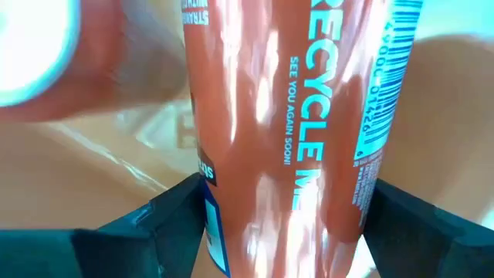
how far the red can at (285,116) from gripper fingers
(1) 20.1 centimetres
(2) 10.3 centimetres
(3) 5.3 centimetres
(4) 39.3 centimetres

3

